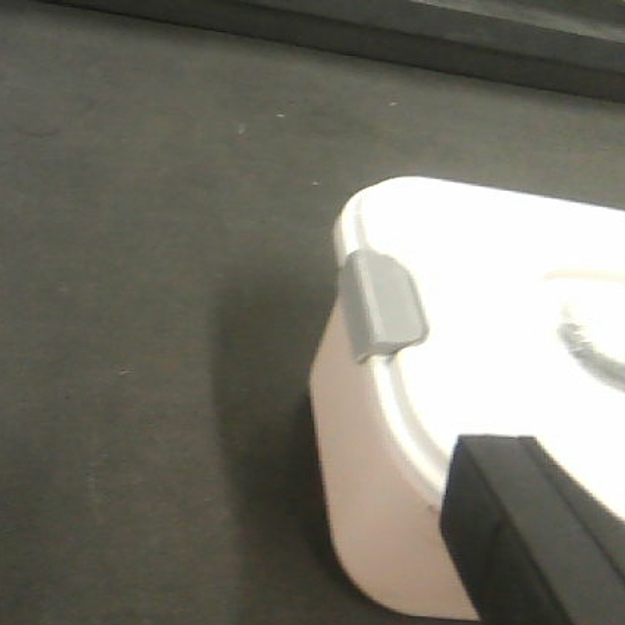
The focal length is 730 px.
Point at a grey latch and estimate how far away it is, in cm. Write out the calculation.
Position in the image: (385, 322)
Endpoints: (343, 310), (416, 291)
Apparent size = √((416 − 343)² + (310 − 291)²) = 75 px
Real size ≈ 3.6 cm
Distance = focal length × real size / apparent size = 730 × 3.6 / 75 = 35.0 cm
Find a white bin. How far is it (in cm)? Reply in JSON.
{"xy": [555, 322], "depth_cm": 35.6}
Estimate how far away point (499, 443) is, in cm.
10.8
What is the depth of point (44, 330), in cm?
52.5
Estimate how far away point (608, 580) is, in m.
0.08
